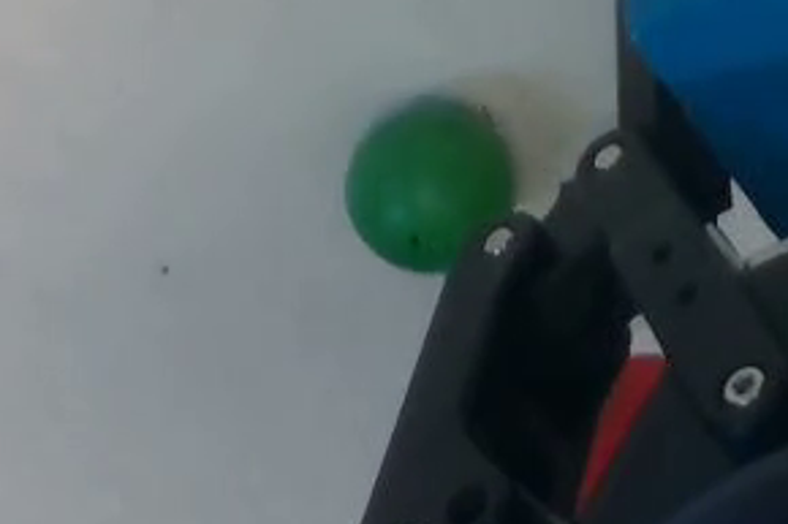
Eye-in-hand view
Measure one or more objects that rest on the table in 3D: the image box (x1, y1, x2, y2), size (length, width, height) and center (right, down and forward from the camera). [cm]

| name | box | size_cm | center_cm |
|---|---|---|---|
| green ball | [345, 98, 514, 272] | [3.8, 3.2, 4.2] | [1.0, -2.6, 42.0] |

